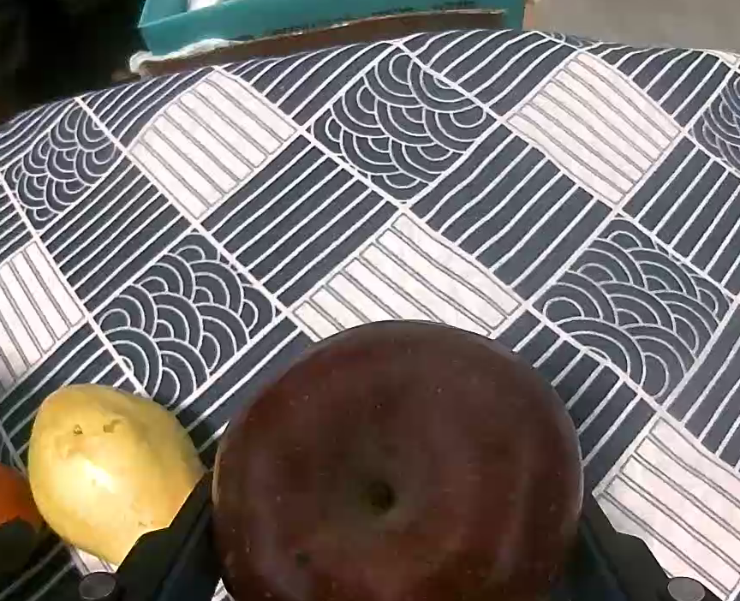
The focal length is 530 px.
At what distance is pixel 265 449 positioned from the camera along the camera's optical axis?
0.304 feet

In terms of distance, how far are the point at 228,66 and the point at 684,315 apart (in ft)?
0.919

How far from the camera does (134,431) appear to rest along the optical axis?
159 millimetres

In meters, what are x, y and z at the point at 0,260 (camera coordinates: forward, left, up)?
(0.258, 0.219, 0.029)

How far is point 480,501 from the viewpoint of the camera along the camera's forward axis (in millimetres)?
82

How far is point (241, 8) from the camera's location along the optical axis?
0.397 meters

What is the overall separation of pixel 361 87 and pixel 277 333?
14.1 centimetres

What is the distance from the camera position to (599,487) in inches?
7.11

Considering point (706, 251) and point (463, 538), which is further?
point (706, 251)

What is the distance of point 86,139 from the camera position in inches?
11.39

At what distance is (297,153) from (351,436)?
0.686 ft

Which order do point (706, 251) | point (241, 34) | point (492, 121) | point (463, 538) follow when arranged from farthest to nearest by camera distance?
point (241, 34) → point (492, 121) → point (706, 251) → point (463, 538)

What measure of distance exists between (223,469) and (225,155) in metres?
0.216

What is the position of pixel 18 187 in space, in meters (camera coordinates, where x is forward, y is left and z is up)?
(0.280, 0.225, 0.077)

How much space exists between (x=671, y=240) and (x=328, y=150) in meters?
0.179

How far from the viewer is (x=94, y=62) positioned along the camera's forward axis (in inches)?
26.28

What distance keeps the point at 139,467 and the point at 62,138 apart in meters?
0.249

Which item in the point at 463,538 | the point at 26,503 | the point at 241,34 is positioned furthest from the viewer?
the point at 241,34

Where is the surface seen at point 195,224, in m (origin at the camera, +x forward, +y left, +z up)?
(0.262, 0.090, 0.040)

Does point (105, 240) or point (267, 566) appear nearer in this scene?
point (267, 566)

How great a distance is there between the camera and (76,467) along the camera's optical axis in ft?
0.480

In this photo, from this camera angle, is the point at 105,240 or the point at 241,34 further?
the point at 241,34

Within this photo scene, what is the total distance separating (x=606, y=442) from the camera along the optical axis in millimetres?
188
